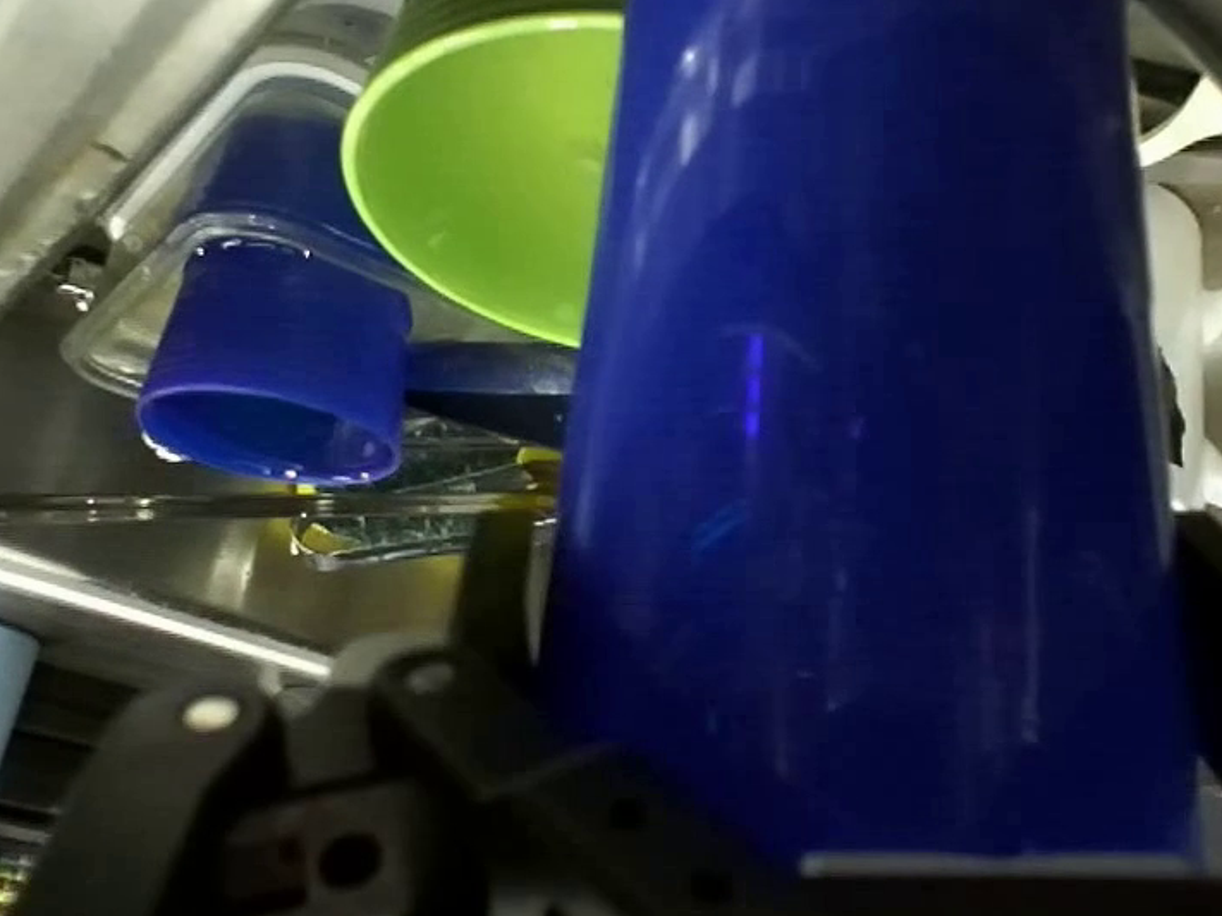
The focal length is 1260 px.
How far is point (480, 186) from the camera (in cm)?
30.9
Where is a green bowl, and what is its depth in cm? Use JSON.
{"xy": [497, 169], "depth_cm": 30.8}
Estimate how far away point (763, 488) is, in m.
0.13
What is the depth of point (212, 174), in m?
0.35
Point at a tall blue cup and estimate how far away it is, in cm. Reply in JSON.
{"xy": [867, 238], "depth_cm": 13.1}
